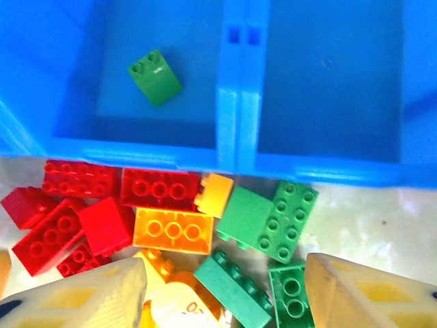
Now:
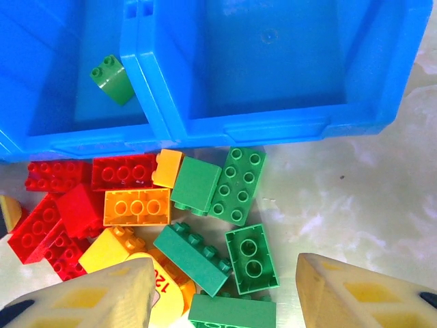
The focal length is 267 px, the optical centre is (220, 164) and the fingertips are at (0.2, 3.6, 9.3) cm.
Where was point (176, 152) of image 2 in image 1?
[227, 179]
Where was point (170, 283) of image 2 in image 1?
[204, 311]
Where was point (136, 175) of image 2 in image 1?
[174, 195]
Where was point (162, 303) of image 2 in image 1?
out of view
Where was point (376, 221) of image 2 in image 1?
[410, 269]
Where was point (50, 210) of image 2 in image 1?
[66, 219]
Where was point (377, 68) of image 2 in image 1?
out of view
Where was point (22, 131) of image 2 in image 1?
[45, 129]
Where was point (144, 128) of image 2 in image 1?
[203, 153]
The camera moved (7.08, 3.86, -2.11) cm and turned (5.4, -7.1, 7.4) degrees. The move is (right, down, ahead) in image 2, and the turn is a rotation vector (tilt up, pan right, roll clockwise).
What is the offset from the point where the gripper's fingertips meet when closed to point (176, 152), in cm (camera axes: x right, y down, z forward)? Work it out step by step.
Match in image 1: (227, 179)
Lens distortion: small
Corrected for the turn = (227, 179) rotated by (-5.4, 7.1, -7.4) degrees = (264, 202)
Parallax in x = 264 − 176 = 88 px
Pixels from centre = 264 − 220 = 44 px
Depth = (focal length × move right − pixels from centre × move ahead) ÷ parallax = (267 × 7.08 − 44 × (-2.11)) ÷ 88 = (1890.36 − (-92.84)) ÷ 88 = 1983.2 ÷ 88 = 22.5 cm
Right of the camera = (x − centre x) × depth ÷ focal length = (176 − 220) × 22.5 ÷ 267 = -3.7 cm
Down from the camera = (y − centre y) × depth ÷ focal length = (152 − 164) × 22.5 ÷ 267 = -1.0 cm
From the fingertips = (right, down, depth) − fingertips = (-3.7, -1.0, 22.5) − (0.2, 3.6, 9.3) = (-3.9, -4.6, 13.2) cm
Between the fingers? no
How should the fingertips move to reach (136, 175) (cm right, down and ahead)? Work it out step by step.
Match in image 1: (174, 195)
Lens distortion: small
Corrected for the turn = (174, 195) rotated by (-5.4, 7.1, -7.4) degrees = (213, 224)
Parallax in x = 213 − 136 = 77 px
Pixels from centre = 213 − 220 = -7 px
Depth = (focal length × move right − pixels from centre × move ahead) ÷ parallax = (267 × 7.08 − (-7) × (-2.11)) ÷ 77 = (1890.36 − 14.77) ÷ 77 = 1875.59 ÷ 77 = 24.4 cm
Right of the camera = (x − centre x) × depth ÷ focal length = (136 − 220) × 24.4 ÷ 267 = -7.7 cm
Down from the camera = (y − centre y) × depth ÷ focal length = (175 − 164) × 24.4 ÷ 267 = 1.0 cm
From the fingertips = (right, down, depth) − fingertips = (-7.7, 1.0, 24.4) − (0.2, 3.6, 9.3) = (-7.9, -2.6, 15.1) cm
Between the fingers? no
